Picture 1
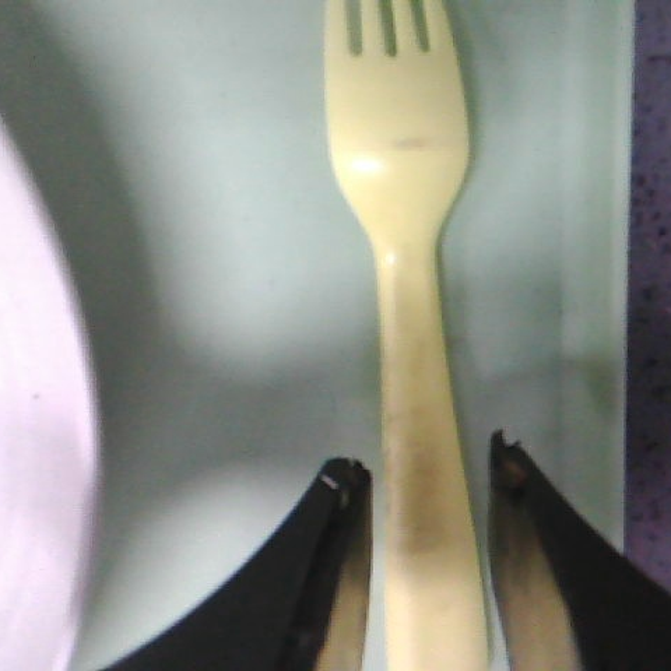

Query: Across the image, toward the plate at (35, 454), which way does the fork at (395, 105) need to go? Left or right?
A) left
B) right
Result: A) left
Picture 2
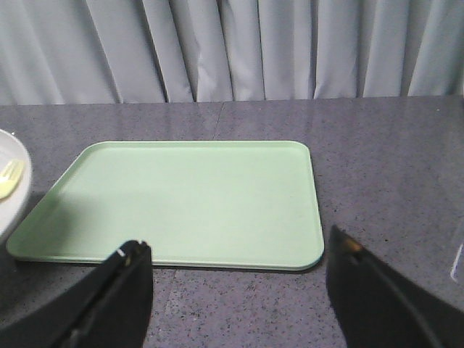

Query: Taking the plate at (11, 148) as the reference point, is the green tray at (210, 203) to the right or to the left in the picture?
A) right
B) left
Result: A) right
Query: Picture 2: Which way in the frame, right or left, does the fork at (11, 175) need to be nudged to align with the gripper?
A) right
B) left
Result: A) right
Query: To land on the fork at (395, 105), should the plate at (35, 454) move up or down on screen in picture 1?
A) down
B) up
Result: B) up
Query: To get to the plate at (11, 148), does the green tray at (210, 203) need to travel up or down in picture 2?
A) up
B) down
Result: A) up
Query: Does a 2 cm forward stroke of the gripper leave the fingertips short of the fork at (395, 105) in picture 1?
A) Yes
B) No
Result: A) Yes
